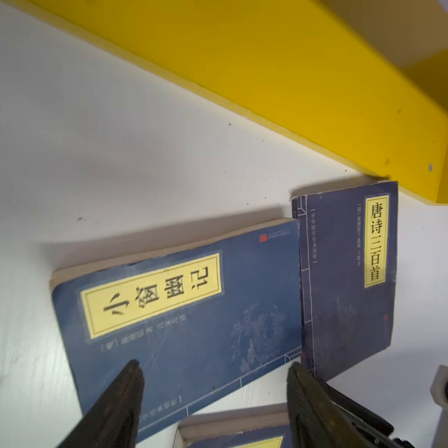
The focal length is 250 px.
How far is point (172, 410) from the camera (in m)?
0.189
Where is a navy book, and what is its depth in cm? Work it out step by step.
Position in the image: (191, 308)
Edge pixels: (69, 362), (300, 308)
Apparent size = √((300 − 69)² + (362 − 308)²) = 237 px
Physical size ≈ 18.5 cm
Depth = focal length × physical size / apparent size = 250 × 18.5 / 237 = 19.5 cm
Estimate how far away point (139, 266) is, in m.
0.158
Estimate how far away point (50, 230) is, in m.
0.149
